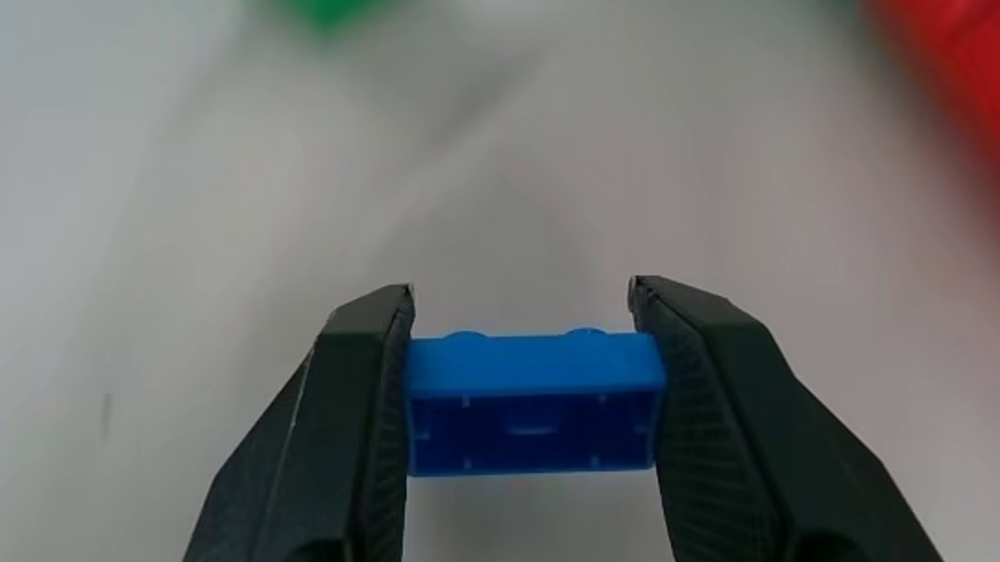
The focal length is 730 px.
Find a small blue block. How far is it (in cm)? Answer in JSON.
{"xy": [531, 407], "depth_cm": 8.3}
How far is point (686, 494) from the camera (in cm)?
7.9
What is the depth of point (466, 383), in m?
0.082
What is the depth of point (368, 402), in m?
0.068
